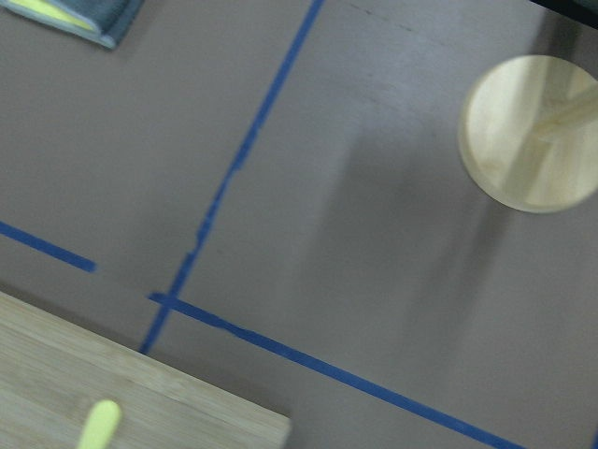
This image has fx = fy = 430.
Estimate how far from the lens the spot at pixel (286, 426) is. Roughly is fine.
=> 14 inches, roughly.
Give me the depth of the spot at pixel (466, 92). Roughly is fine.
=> Close to 16 inches.
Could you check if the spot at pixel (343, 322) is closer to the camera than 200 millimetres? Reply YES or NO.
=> NO
